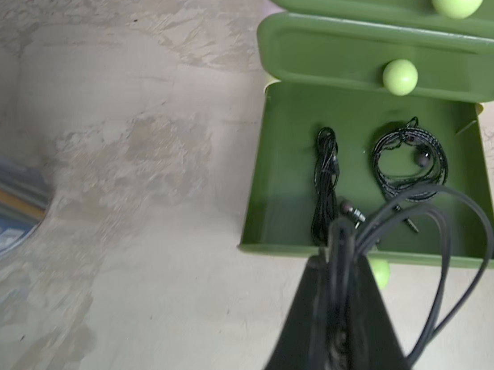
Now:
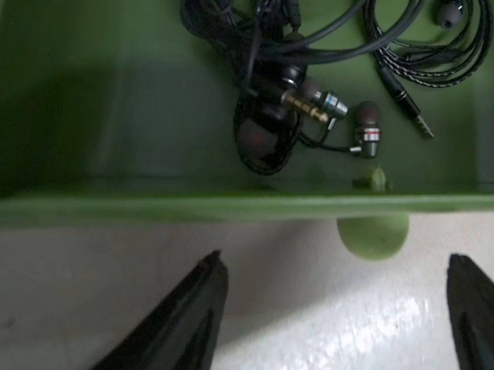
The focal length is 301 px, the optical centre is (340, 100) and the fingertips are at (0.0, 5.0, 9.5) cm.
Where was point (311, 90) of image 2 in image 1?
[347, 207]
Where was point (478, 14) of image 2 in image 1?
[437, 159]
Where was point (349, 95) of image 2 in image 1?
[366, 209]
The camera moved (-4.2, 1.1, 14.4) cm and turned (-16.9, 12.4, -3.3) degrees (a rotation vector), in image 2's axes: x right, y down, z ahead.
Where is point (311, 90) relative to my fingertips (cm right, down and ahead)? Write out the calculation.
In image 1: (347, 207)
Lens distortion: small
Without the rotation = (347, 207) rotated by (16.9, -12.4, 3.3) degrees = (279, 113)
Disparity in x = 279 − 311 = -32 px
Pixels from centre = 279 − 340 = -61 px
Depth = (focal length × move right − pixels from centre × move ahead) ÷ disparity = (301 × (-4.2) − (-61) × 14.4) ÷ (-32) = (-1264.2 − (-878.4)) ÷ (-32) = -385.8 ÷ (-32) = 12.1 cm
Right of the camera = (x − centre x) × depth ÷ focal length = (311 − 340) × 12.1 ÷ 301 = -1.2 cm
Down from the camera = (y − centre y) × depth ÷ focal length = (90 − 100) × 12.1 ÷ 301 = -0.4 cm
From the fingertips = (right, down, depth) − fingertips = (-1.2, -0.4, 12.1) − (0.0, 5.0, 9.5) = (-1.2, -5.4, 2.6) cm
Would closing now pinch that exact spot? no
